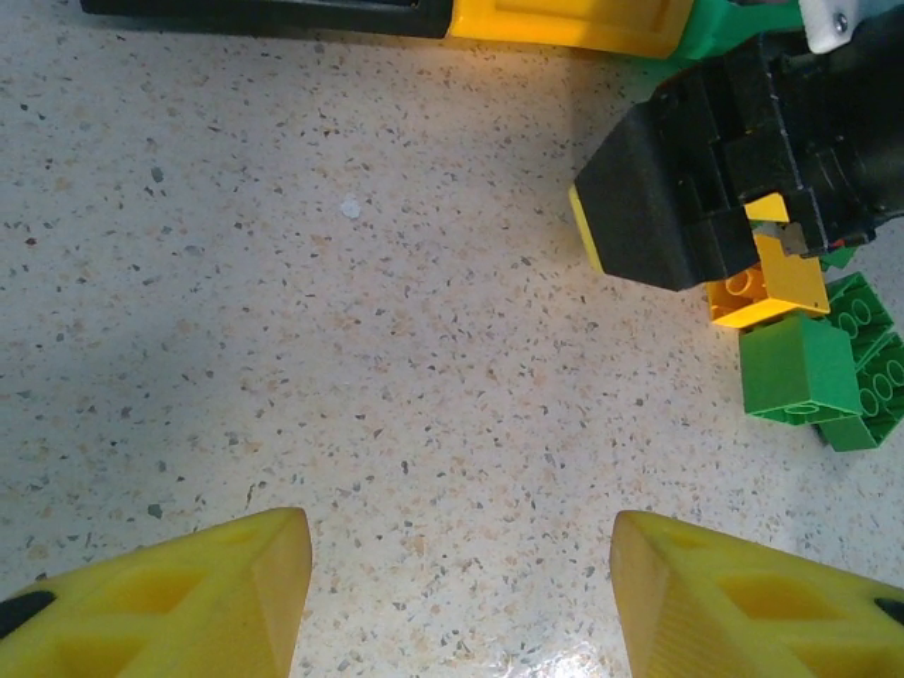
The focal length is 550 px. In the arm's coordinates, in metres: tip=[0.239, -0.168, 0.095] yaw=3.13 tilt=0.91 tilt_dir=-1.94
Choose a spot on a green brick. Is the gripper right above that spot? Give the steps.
Green brick: pixel (858, 314)
Going straight down, the gripper lands at: (345, 541)
Offset right in the image ≈ 0.246 m
Offset up in the image ≈ 0.110 m
Image right, in the arm's axes = (cos(yaw), sin(yaw)) = (cos(3.13), sin(3.13)) = (-1.000, 0.012)
Image up, in the arm's axes = (-sin(yaw), cos(yaw)) = (-0.012, -1.000)
Move = offset right × image right + offset up × image up = 0.246 × (-1.000, 0.012) + 0.110 × (-0.012, -1.000) = (-0.247, -0.107) m
New position = tip + move = (0.239, -0.168) + (-0.247, -0.107) = (-0.008, -0.275) m
Length of the move = √((-0.247)² + (-0.107)²) = 0.269 m
Lined up (within 0.02 m)? 0.269 ≥ 0.02, so no
